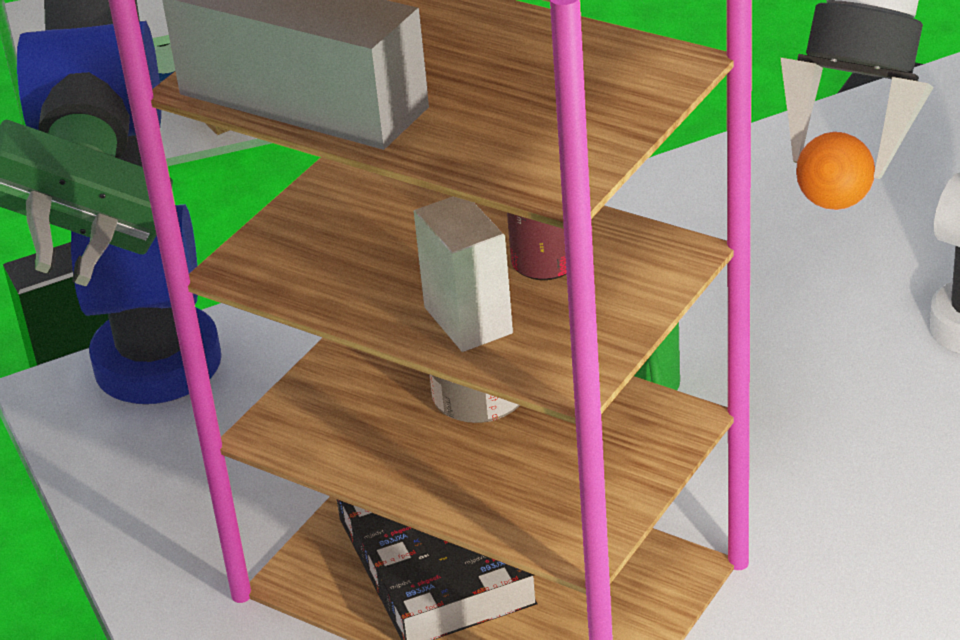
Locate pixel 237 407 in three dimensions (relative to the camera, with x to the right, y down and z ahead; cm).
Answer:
(-23.5, 8.5, 206.9)

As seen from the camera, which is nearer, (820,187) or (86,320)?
(820,187)

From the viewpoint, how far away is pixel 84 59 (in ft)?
5.860

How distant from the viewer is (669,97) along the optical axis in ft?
4.919

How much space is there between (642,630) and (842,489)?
251 millimetres

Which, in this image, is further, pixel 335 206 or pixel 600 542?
pixel 335 206

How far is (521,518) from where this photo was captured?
65.52 inches

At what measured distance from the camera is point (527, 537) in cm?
164.7

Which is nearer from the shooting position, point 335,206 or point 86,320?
point 335,206

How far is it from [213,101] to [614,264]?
330 mm

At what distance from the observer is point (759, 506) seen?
190.7 cm

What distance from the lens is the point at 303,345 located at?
7.014 ft

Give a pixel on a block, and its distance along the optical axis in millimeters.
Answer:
(305, 62), 1464 millimeters

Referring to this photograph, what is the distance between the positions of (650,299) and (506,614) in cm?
36.2

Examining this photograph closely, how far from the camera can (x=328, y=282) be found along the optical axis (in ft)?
5.385

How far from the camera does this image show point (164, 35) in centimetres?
364.5

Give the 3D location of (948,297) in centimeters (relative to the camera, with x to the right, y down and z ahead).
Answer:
(45.3, -2.2, 206.6)

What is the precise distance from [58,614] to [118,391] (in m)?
0.948
